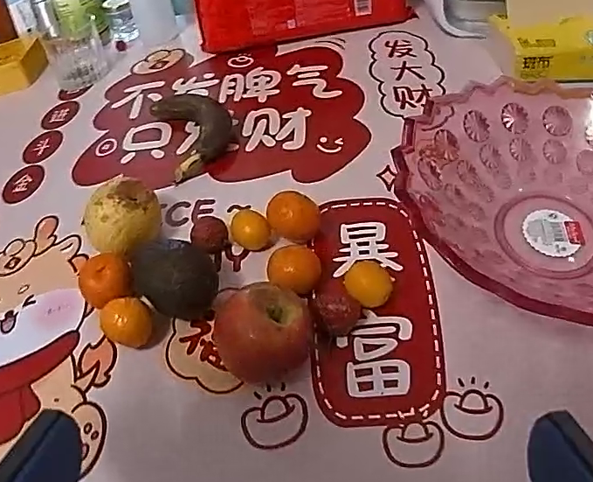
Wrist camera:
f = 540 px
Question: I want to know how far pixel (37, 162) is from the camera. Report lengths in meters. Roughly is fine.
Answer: 0.58 m

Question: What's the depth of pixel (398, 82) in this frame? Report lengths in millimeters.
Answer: 596 mm

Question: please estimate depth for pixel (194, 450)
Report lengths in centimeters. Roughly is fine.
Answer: 33 cm

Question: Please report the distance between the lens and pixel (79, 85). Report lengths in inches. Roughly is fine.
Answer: 27 in

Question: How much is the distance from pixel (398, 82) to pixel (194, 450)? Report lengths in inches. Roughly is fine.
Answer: 18 in

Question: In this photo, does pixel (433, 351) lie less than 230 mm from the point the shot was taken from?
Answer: no

